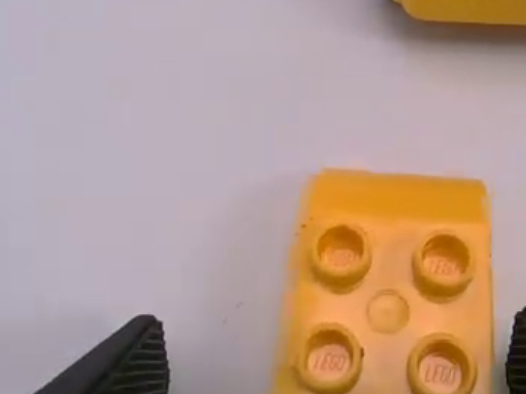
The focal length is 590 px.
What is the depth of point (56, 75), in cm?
14.5
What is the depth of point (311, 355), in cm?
8.6
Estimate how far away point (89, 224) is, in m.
0.123
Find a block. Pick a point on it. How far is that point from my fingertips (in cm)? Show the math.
Where the fingertips would meet: at (338, 343), depth ≈ 9.5 cm
Block: at (388, 327), depth ≈ 8.8 cm
Forward = object depth - fingertip depth = 8.8 - 9.5 = -0.7 cm
Right of the fingertips ≈ 0.7 cm
Down from the fingertips ≈ -0.5 cm
Distance = √(forward² + right² + down²) = √((-0.7)² + 0.7² + (-0.5)²) = 1.1 cm
